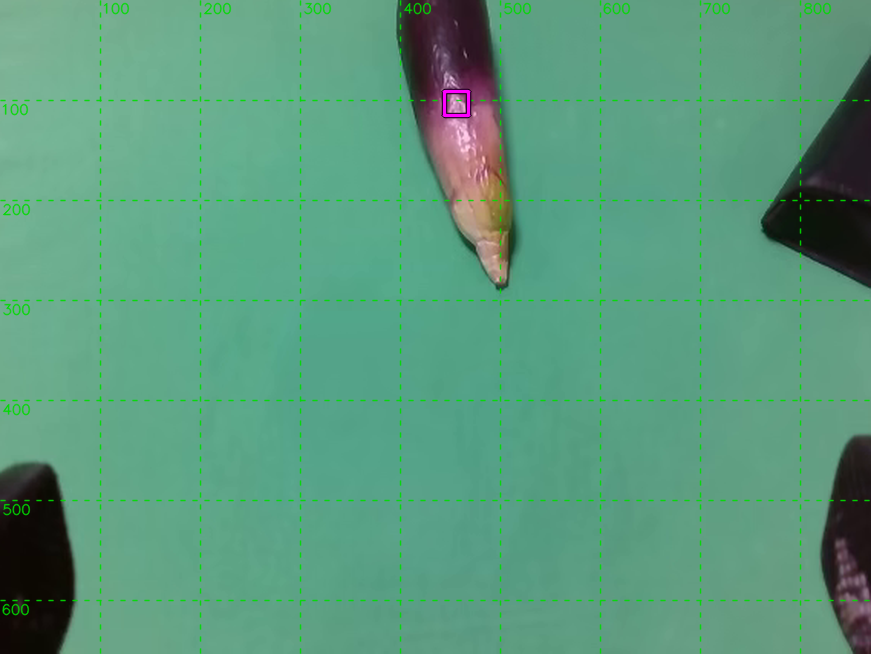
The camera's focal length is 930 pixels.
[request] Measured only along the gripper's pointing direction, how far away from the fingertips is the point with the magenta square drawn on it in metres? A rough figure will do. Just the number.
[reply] 0.31
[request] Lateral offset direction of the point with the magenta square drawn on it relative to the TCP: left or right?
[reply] right
